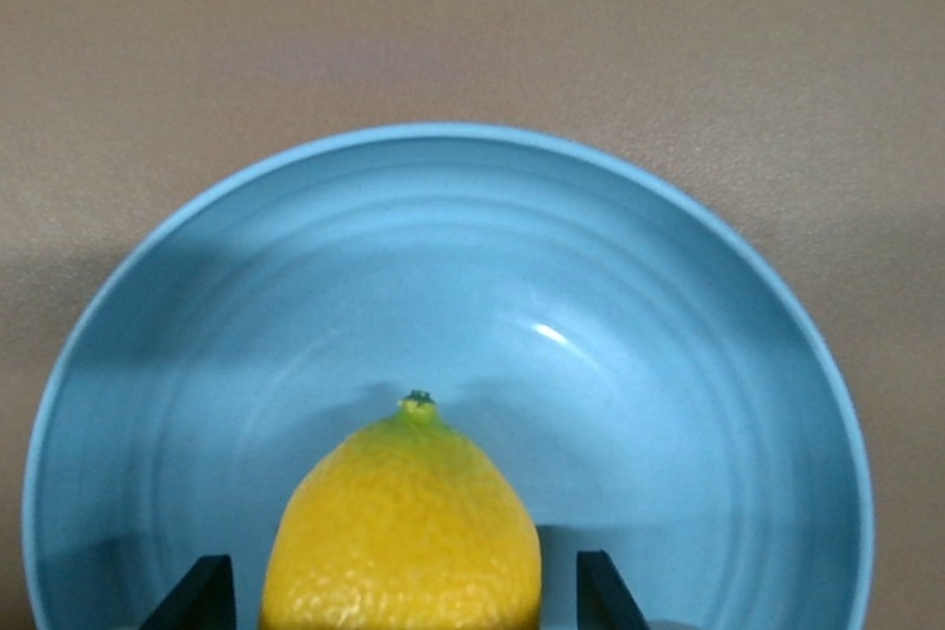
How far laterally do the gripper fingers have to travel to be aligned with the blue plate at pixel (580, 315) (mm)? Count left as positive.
-44
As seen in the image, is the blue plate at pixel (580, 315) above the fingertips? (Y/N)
Y
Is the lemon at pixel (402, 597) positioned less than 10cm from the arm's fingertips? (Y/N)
Y
